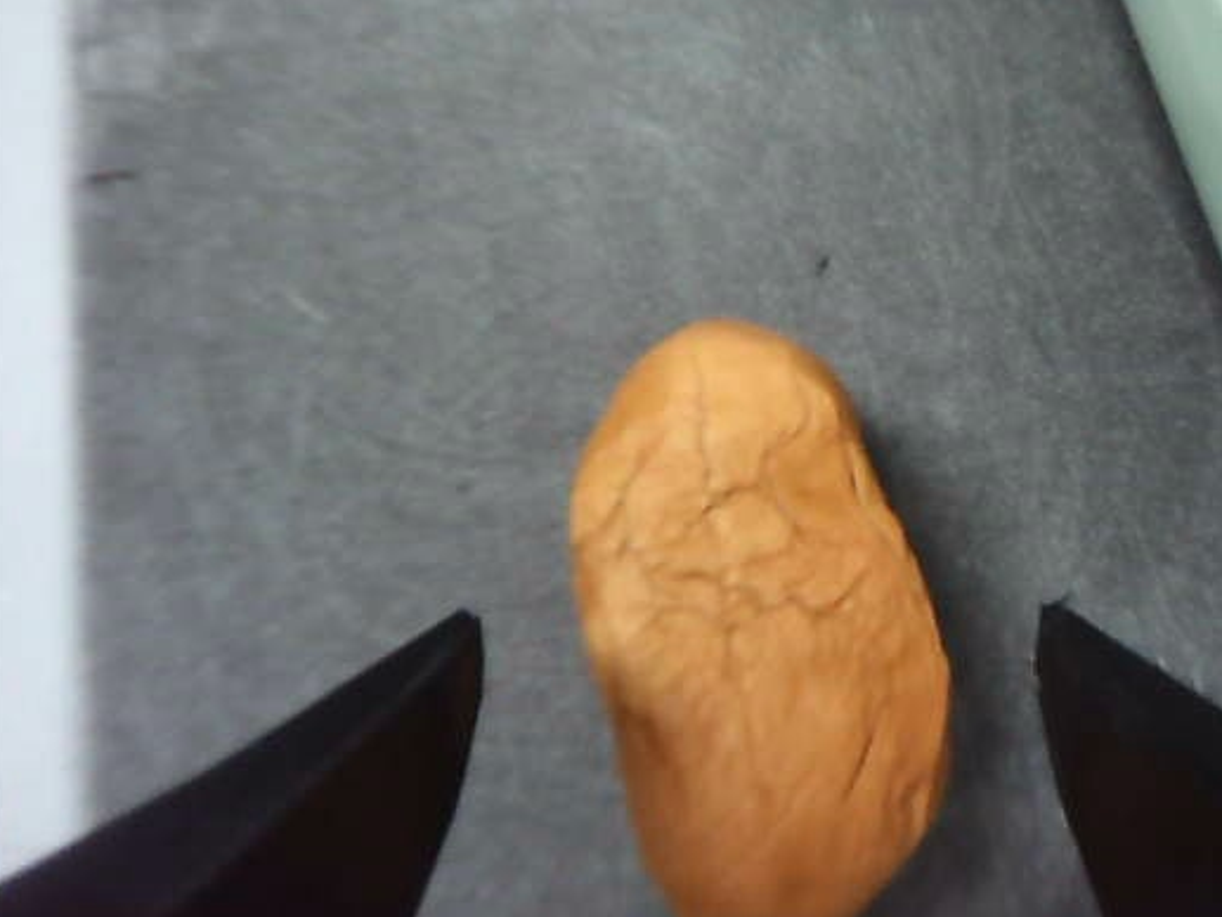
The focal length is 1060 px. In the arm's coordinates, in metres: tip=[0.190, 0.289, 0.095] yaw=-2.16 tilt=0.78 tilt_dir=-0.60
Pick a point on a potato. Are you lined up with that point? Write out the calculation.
Potato: at (759, 752)
Where the gripper would land if it went straight down: (762, 673)
Offset right in the image ≈ -0.001 m
Offset up in the image ≈ -0.010 m
Image right, in the arm's axes = (cos(yaw), sin(yaw)) = (cos(-2.16), sin(-2.16)) = (-0.556, -0.831)
Image up, in the arm's axes = (-sin(yaw), cos(yaw)) = (0.831, -0.556)
Move = offset right · image right + offset up · image up = -0.001 · (-0.556, -0.831) + (-0.010) · (0.831, -0.556) = (-0.008, 0.006) m
Goal = tip + move = (0.190, 0.289) + (-0.008, 0.006) = (0.182, 0.295) m
Length of the move = √((-0.008)² + 0.006²) = 0.010 m
Lined up (within 0.02 m)? 0.010 < 0.02, so yes
